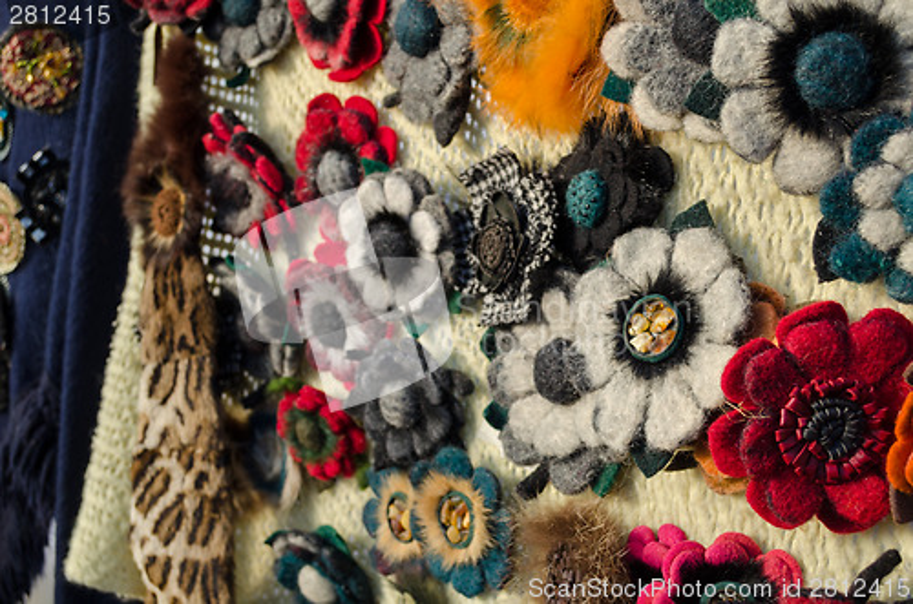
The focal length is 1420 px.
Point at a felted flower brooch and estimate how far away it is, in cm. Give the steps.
Pixel: (660, 338)
Opposite edges: (636, 462), (682, 230)
Apparent size = √((682 - 636)² + (462 - 230)²) = 237 px
Real size ≈ 9.0 cm
Distance from the camera = focal length × real size / apparent size = 1420 × 9.0 / 237 = 53.9 cm
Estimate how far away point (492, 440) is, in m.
0.64
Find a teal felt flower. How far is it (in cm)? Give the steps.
Pixel: (461, 522)
Opposite edges: (440, 451), (481, 592)
Apparent size = √((481 - 440)² + (592 - 451)²) = 147 px
Real size ≈ 6.6 cm
Distance from the camera = focal length × real size / apparent size = 1420 × 6.6 / 147 = 63.8 cm
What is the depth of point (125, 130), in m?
0.79
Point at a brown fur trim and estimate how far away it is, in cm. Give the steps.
Pixel: (170, 154)
Opposite edges: (157, 263), (183, 35)
Apparent size = √((183 - 157)² + (263 - 35)²) = 229 px
Real size ≈ 12.2 cm
Distance from the camera = focal length × real size / apparent size = 1420 × 12.2 / 229 = 75.7 cm
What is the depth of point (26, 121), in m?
0.86
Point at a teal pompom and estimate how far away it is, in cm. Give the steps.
Pixel: (835, 72)
Opposite edges: (824, 33), (844, 110)
Apparent size = √((844 - 824)² + (110 - 33)²) = 80 px
Real size ≈ 2.7 cm
Distance from the camera = focal length × real size / apparent size = 1420 × 2.7 / 80 = 47.9 cm
